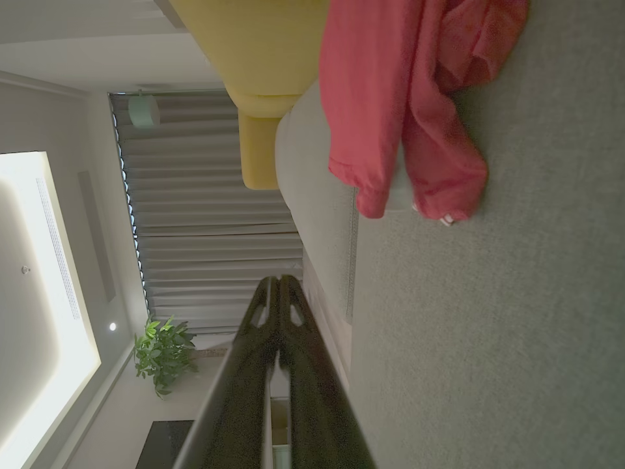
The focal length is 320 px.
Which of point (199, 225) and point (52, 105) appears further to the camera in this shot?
point (199, 225)

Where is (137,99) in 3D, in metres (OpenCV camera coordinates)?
(-1.542, -1.188, 2.742)

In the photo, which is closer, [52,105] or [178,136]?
[52,105]

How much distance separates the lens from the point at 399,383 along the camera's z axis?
26.2 centimetres

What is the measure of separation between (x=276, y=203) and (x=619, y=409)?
3649 millimetres

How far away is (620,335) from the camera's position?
11.2 cm

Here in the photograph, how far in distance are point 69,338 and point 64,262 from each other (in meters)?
0.78

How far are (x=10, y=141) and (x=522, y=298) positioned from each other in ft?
10.15

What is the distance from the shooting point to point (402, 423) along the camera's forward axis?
25.5cm

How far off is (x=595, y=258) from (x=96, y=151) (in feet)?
13.15

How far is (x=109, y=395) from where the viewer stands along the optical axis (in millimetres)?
2985

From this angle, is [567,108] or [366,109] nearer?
[567,108]

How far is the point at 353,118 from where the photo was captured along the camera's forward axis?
214mm

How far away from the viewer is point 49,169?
2.50 meters

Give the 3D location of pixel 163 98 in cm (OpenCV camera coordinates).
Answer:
(-152.9, -140.0, 322.8)

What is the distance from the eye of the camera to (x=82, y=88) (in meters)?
2.78

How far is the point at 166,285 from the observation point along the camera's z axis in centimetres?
379.8

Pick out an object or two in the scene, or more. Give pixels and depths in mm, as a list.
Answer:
- red garment (413, 105): 170 mm
